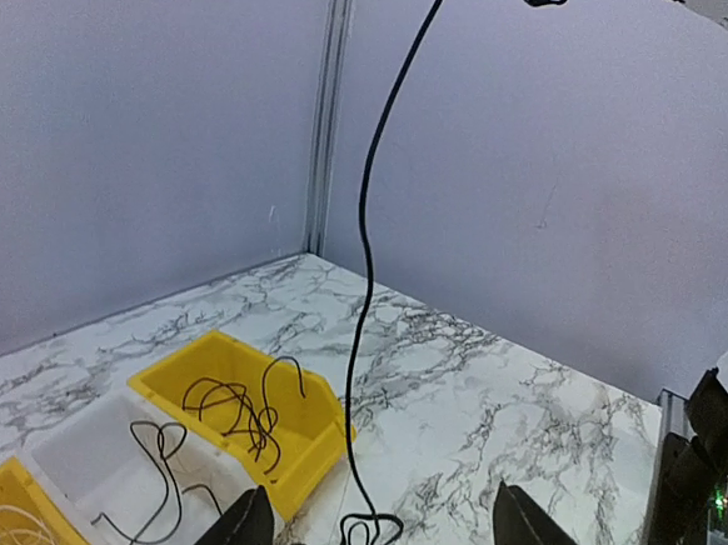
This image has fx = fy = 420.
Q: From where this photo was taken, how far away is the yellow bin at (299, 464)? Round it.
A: Approx. 32 centimetres
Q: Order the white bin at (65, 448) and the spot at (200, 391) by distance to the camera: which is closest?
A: The white bin at (65, 448)
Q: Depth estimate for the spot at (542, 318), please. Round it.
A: Approx. 64 centimetres
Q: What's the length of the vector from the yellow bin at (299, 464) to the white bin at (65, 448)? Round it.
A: Approx. 20 centimetres
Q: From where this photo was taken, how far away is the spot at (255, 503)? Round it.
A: Approx. 8 centimetres
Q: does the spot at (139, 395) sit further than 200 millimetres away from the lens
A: Yes
